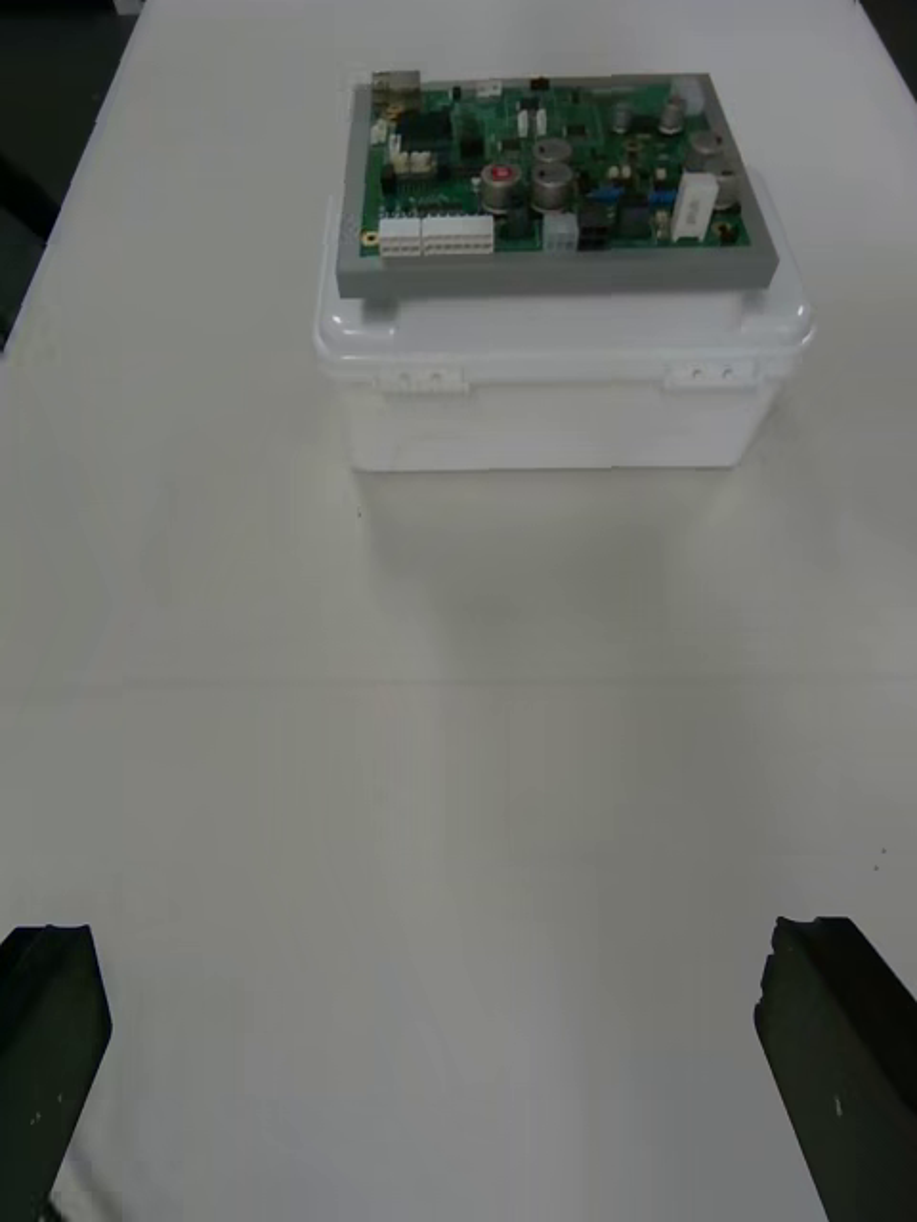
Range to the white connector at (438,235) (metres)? 0.323 metres
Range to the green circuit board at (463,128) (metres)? 0.379 metres
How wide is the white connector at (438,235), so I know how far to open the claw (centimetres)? 1.7 centimetres
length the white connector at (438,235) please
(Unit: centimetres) 3.1 centimetres
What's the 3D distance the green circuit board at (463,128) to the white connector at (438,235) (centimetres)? 10.2 centimetres
